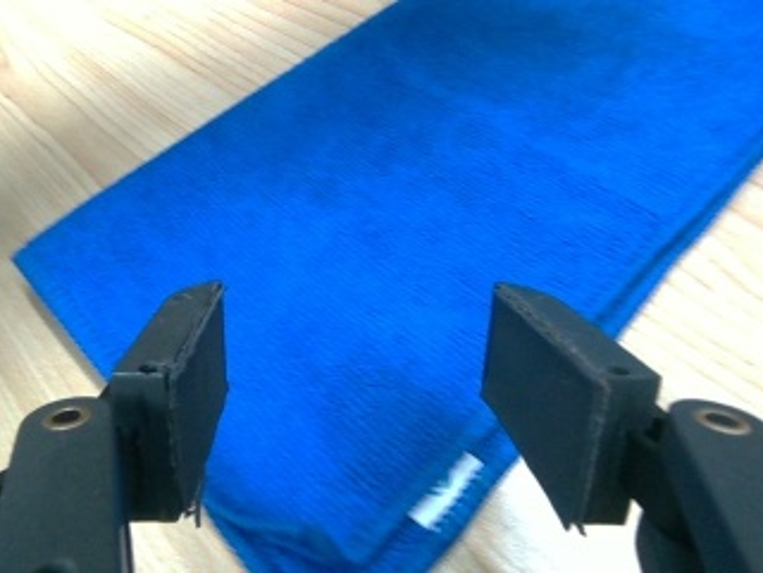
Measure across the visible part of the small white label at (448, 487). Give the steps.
Real size ≈ 2.1 cm
Endpoints: (419, 524), (473, 457)
Size in pixels = √((473 − 419)² + (524 − 457)²) = 86 px
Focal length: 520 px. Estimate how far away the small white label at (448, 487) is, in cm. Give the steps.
Distance from the camera = focal length × real size ÷ size in pixels = 520 × 2.1 ÷ 86 = 12.7 cm
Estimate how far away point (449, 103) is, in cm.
19.4
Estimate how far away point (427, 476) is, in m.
0.125
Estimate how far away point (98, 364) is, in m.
0.151
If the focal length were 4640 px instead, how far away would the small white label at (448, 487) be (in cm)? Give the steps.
Distance from the camera = focal length × real size ÷ size in pixels = 4640 × 2.1 ÷ 86 = 113.3 cm
